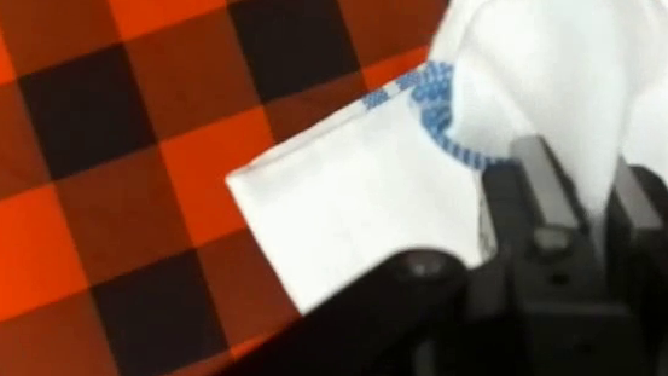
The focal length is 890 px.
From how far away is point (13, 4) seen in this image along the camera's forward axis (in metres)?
0.333

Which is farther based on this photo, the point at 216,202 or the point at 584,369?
the point at 216,202

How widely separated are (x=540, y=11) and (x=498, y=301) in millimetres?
85

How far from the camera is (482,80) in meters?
0.193

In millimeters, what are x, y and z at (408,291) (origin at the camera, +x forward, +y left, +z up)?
(116, -10, -13)

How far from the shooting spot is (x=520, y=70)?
18.8 centimetres

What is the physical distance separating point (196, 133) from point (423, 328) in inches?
9.45

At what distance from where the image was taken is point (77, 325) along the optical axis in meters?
0.342

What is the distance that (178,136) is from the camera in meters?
0.339

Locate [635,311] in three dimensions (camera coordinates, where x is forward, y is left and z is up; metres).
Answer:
(0.132, -0.045, -0.018)

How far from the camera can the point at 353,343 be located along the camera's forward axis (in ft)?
0.348

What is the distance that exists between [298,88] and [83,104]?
3.14 inches

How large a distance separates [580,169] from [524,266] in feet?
0.158

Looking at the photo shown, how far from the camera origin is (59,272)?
0.341m

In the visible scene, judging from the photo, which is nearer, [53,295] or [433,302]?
[433,302]

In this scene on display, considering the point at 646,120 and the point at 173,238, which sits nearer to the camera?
the point at 646,120

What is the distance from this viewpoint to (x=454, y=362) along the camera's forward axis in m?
0.122
